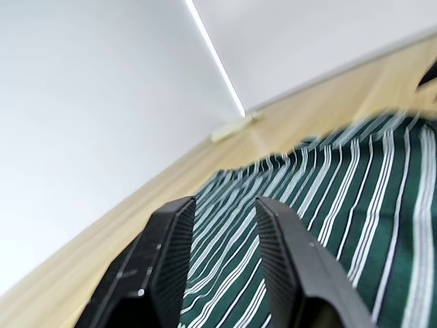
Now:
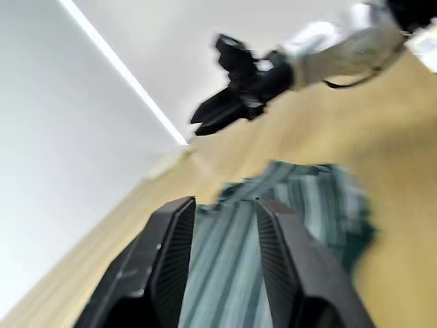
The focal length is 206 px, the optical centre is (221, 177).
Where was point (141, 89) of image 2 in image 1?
[215, 55]
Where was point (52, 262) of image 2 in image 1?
[123, 202]
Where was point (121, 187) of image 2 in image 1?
[185, 148]
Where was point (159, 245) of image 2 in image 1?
on the gripper
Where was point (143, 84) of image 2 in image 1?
[218, 49]
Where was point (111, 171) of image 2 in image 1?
[179, 131]
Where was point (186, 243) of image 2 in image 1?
on the gripper
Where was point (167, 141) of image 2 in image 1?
[231, 111]
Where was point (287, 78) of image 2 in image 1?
out of view
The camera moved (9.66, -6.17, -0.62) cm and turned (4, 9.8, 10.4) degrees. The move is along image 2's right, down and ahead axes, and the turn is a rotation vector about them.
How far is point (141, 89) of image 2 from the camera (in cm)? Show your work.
Match in image 1: (215, 55)
Lens distortion: small
With the camera's turn undone = (215, 55) rotated by (-4, -9.8, -10.4) degrees = (160, 77)
Shift in x = 160 − 141 = 19 px
Pixels from centre = 160 − 221 = -61 px
Depth = (focal length × move right − pixels from centre × move ahead) / shift = (206 × 9.66 − (-61) × (-0.62)) / 19 = (1989.96 − 37.82) / 19 = 1952.14 / 19 = 102.7 cm
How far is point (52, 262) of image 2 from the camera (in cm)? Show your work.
Match in image 1: (123, 202)
Lens distortion: small
With the camera's turn undone = (123, 202) rotated by (-4, -9.8, -10.4) degrees = (82, 243)
Shift in x = 82 − 52 = 30 px
Pixels from centre = 82 − 221 = -139 px
Depth = (focal length × move right − pixels from centre × move ahead) / shift = (206 × 9.66 − (-139) × (-0.62)) / 30 = (1989.96 − 86.18) / 30 = 1903.78 / 30 = 63.5 cm
